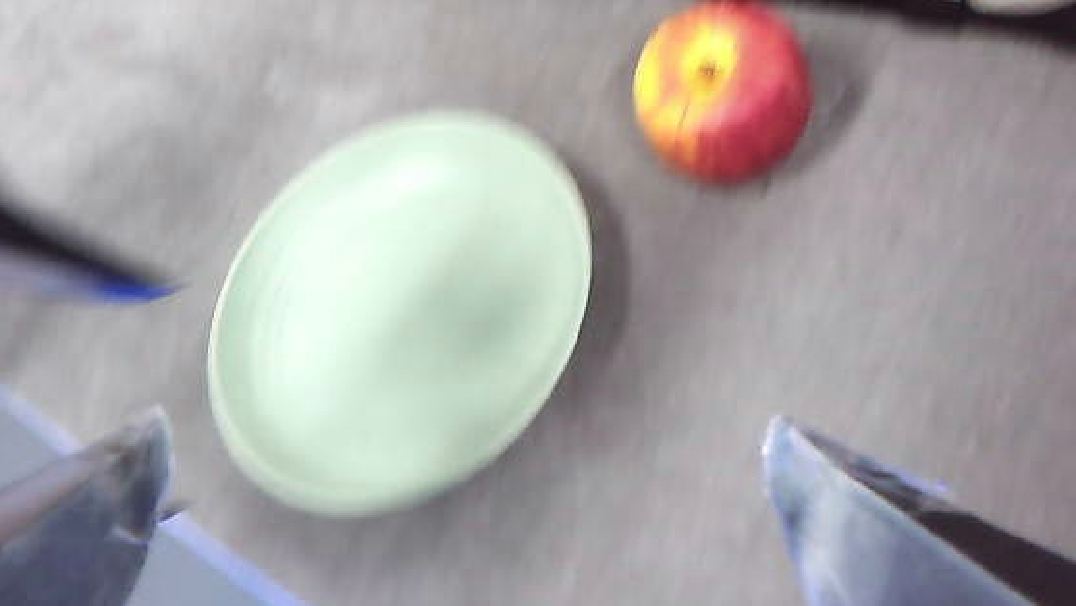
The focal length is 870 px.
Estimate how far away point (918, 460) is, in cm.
31.6
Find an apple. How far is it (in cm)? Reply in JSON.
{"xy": [722, 78], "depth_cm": 35.0}
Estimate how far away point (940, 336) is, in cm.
33.2
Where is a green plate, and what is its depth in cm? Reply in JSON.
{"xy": [402, 305], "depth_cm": 43.8}
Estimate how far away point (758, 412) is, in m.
0.346
